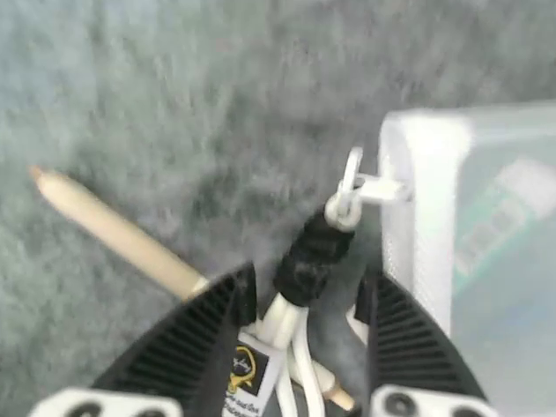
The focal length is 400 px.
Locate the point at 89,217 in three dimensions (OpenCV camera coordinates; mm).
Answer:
(-64, 3, 138)

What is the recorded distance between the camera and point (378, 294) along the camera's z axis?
11.4 centimetres

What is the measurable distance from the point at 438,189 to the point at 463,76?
47 millimetres

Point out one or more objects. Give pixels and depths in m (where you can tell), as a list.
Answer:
- white cord (302, 350)
- metal ring (350, 184)
- mat (130, 67): 0.134 m
- pouch (491, 261): 0.146 m

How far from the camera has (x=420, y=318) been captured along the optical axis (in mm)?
101

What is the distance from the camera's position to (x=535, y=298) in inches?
5.90

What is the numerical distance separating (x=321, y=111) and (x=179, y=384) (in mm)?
96

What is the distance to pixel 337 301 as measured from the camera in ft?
0.501

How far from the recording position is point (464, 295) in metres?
0.149

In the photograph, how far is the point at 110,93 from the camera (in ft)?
0.446

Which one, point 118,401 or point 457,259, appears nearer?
point 118,401

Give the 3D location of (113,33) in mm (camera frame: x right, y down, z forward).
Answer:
(-54, -57, 132)

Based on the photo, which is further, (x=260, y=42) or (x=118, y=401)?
(x=260, y=42)

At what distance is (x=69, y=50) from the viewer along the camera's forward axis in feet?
0.438

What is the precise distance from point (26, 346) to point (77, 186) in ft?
0.225

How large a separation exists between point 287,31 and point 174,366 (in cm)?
10.7

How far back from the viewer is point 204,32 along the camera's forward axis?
13.2cm
